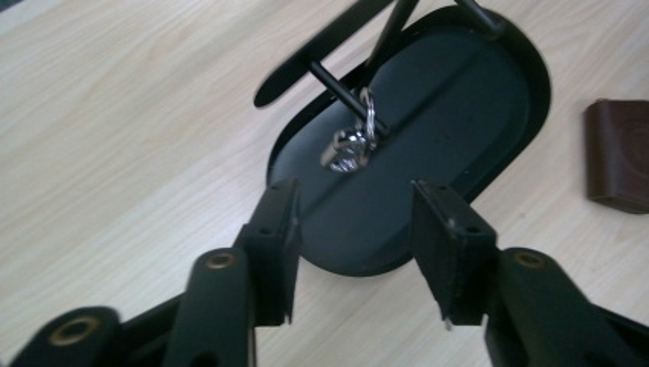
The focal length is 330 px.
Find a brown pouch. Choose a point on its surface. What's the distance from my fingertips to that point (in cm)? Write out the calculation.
Where the fingertips would meet: pixel (352, 205), depth ≈ 11.4 cm
Brown pouch: pixel (616, 118), depth ≈ 31.1 cm
Ahead = object depth − fingertip depth = 31.1 − 11.4 = 19.7 cm
Right of the fingertips ≈ 26.6 cm
Down from the fingertips ≈ -6.9 cm
Distance = √(ahead² + right² + down²) = √(19.7² + 26.6² + (-6.9)²) = 33.8 cm
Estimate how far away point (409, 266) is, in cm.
29.2
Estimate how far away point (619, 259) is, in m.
0.31
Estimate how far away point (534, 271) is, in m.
0.07
